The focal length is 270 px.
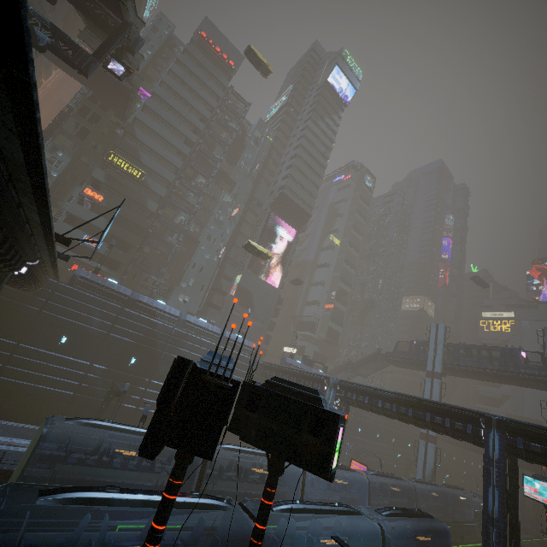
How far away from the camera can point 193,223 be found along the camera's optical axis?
4850 cm

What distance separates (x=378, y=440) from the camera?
52.8m

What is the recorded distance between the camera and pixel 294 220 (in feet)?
198

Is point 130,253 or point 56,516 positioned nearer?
point 56,516

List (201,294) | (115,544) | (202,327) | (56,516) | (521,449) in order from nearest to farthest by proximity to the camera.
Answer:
(115,544) < (56,516) < (521,449) < (202,327) < (201,294)

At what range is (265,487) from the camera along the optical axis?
20.8 feet

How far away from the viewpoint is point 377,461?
5153 centimetres

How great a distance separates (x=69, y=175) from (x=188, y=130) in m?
19.5

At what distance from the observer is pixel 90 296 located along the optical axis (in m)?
27.5

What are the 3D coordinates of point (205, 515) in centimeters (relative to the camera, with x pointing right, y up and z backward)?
(-372, -1327, -1498)

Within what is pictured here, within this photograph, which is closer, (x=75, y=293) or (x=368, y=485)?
(x=368, y=485)

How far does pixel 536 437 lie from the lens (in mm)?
16062

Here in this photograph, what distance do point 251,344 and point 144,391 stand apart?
1458 cm

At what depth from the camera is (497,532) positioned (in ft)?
51.2

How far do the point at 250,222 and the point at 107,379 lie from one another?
127ft

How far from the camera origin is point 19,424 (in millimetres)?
23250

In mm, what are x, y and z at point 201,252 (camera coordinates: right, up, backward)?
(-12840, 3723, -48625)

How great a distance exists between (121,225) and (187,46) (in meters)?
35.2

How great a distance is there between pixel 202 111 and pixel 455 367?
5999cm

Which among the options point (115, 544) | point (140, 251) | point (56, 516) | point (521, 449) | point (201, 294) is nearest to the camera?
point (115, 544)

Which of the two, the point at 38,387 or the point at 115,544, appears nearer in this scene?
the point at 115,544

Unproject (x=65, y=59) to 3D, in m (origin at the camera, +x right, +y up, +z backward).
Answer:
(-14.36, 14.78, -18.88)

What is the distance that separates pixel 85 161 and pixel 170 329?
2844cm
